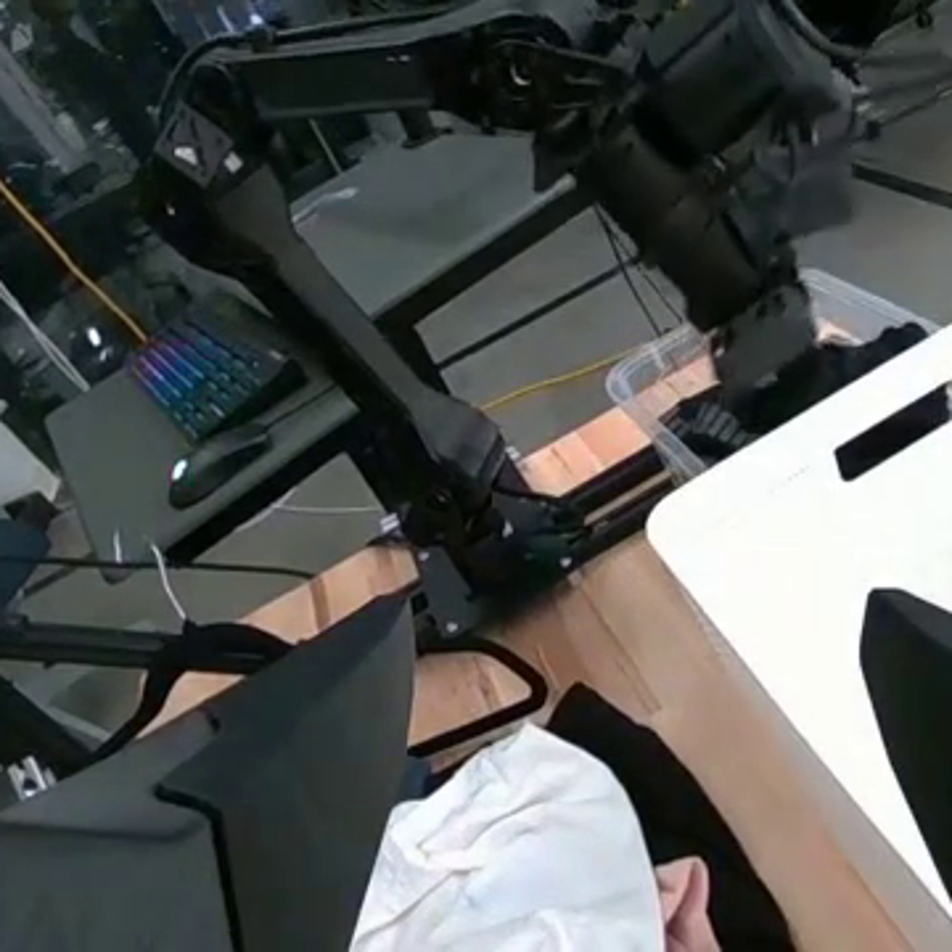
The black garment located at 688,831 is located 0.427 m from the end effector's fingertips.
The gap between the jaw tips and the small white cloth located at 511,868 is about 0.442 m.
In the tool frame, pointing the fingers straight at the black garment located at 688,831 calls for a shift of 0.054 m right and 0.308 m down.
